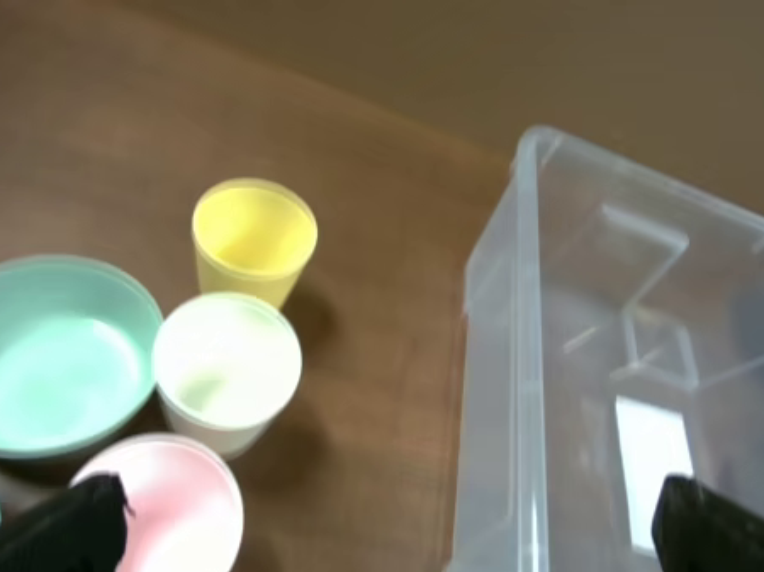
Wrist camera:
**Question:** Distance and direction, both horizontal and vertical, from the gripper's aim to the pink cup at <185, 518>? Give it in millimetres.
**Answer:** left 114 millimetres, down 165 millimetres

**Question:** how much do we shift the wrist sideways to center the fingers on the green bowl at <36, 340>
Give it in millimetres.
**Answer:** left 223 millimetres

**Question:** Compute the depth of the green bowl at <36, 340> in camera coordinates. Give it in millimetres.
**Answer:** around 341 millimetres

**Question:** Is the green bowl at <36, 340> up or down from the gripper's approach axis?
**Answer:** down

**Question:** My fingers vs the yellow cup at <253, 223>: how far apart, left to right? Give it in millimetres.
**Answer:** left 97 millimetres

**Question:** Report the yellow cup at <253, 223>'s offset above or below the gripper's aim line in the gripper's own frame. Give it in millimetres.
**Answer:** down 44 millimetres

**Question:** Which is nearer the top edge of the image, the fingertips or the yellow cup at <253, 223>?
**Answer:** the yellow cup at <253, 223>

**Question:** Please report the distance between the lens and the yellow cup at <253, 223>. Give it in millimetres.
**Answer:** around 383 millimetres

